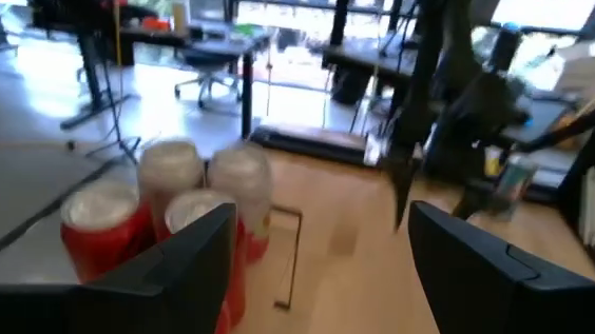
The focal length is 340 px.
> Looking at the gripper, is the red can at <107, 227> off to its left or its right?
Left for the red can at <107, 227>.
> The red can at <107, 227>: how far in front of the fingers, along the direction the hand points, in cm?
Around 11.7 cm forward.
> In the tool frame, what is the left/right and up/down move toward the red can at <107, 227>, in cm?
The gripper should go 13.8 cm left and 7.6 cm down.
